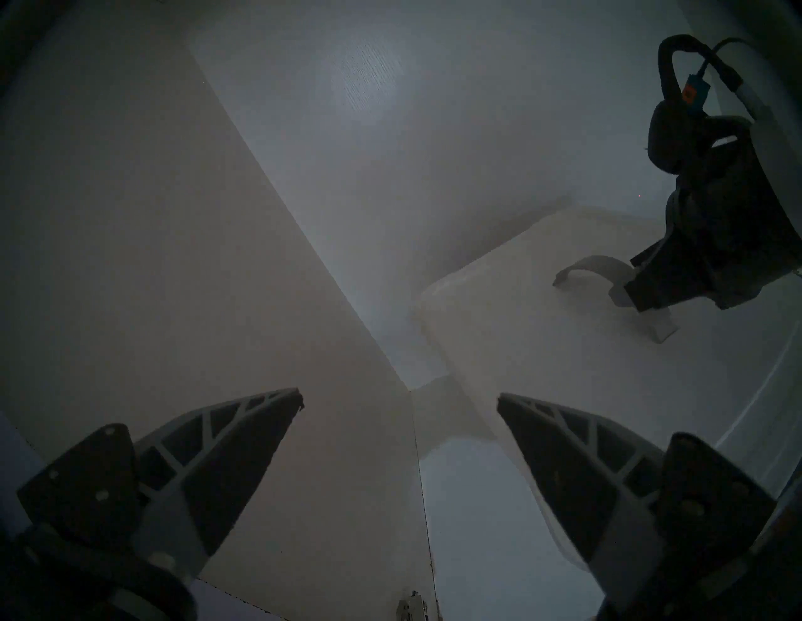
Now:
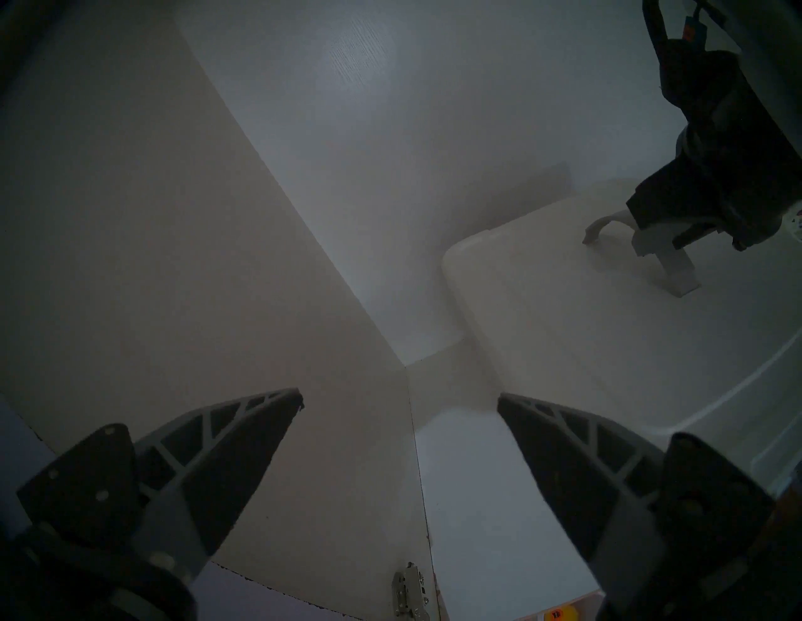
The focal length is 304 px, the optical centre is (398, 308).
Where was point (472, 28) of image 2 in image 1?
[478, 54]
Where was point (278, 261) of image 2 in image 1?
[283, 288]
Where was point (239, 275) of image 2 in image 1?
[246, 306]
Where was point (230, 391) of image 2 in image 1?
hidden
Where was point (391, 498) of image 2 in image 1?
[395, 527]
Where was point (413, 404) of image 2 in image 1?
[416, 428]
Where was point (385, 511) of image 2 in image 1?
[389, 541]
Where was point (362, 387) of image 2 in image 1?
[366, 413]
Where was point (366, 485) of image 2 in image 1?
[371, 516]
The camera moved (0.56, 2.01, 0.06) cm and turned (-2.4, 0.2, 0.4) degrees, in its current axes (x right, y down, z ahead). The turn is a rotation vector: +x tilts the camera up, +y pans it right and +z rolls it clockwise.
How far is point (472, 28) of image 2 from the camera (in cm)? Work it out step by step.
Same point in image 1: (478, 54)
Lens distortion: too large to triangulate
Depth by eye ≈ 41.6 cm
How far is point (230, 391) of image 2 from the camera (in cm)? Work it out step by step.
Same point in image 1: hidden, so can't triangulate
Depth by eye ≈ 21.7 cm
